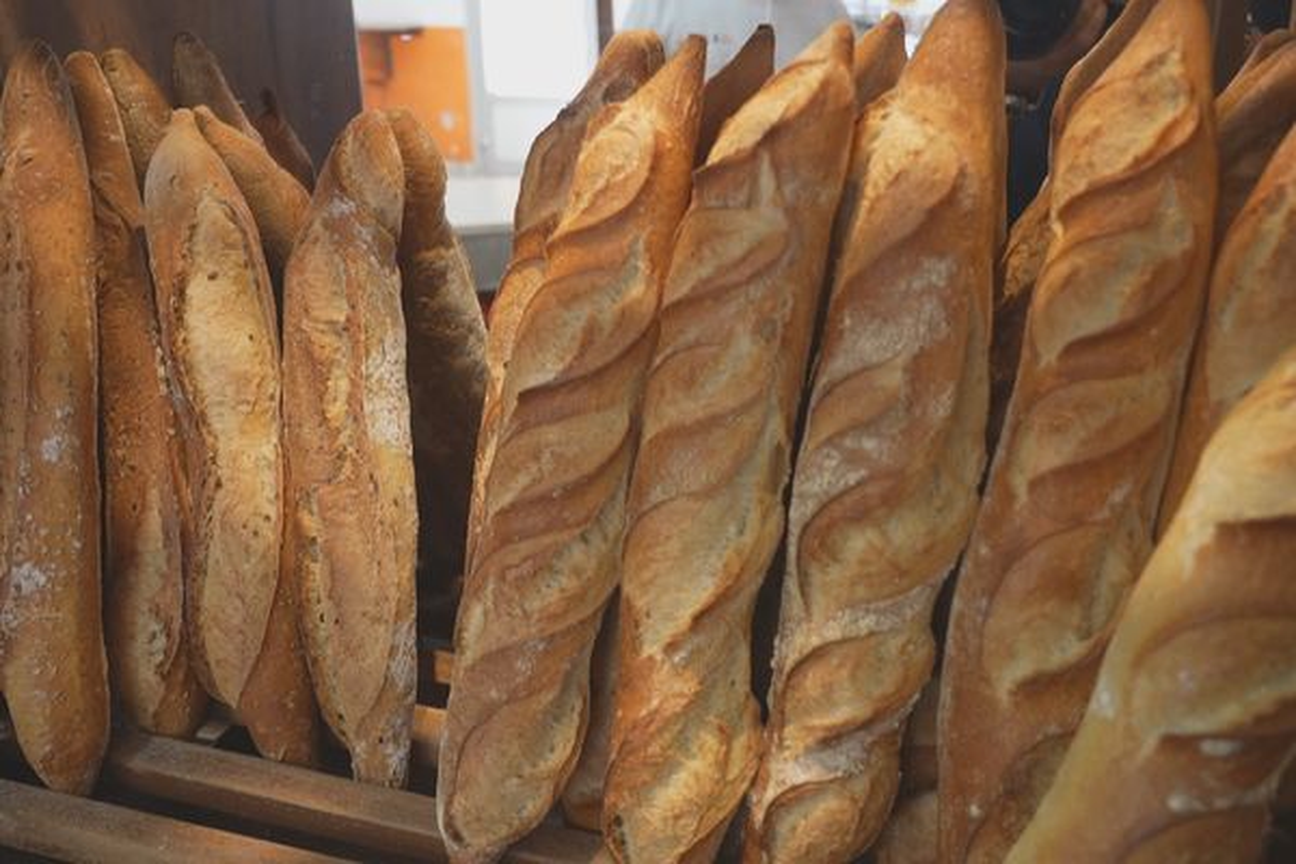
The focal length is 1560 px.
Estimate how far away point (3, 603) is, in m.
1.05
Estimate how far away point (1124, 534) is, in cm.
85.0
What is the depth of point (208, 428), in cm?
105.8
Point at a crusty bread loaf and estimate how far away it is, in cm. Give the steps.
Position in the image: (132, 441)
Edge pixels: (93, 59), (165, 733)
Apparent size = sqrt((165 - 93)^2 + (733 - 59)^2) = 678 px
Physical size: about 48.0 cm
Distance = focal length * physical size / apparent size = 1560 * 48.0 / 678 = 110.4 cm
